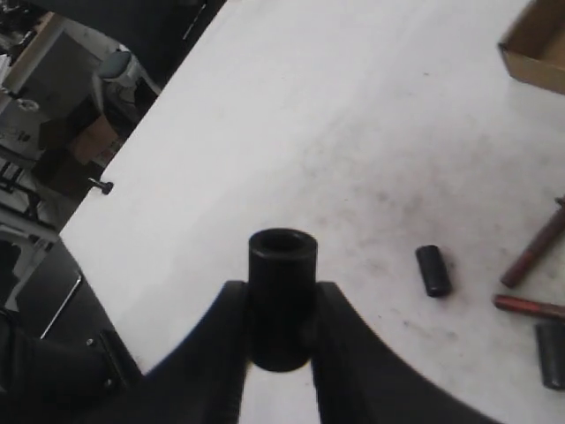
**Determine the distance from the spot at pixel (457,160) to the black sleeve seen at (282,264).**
293 millimetres

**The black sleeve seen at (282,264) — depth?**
101 millimetres

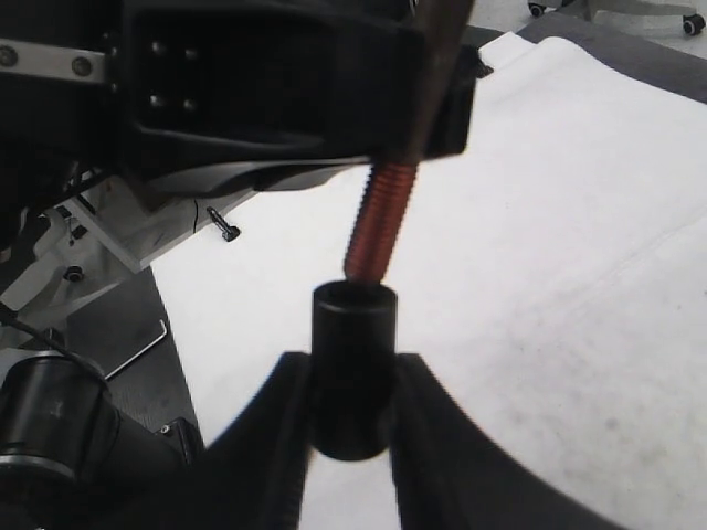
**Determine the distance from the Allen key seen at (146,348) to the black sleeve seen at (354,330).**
575 millimetres

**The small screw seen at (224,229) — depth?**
703 millimetres

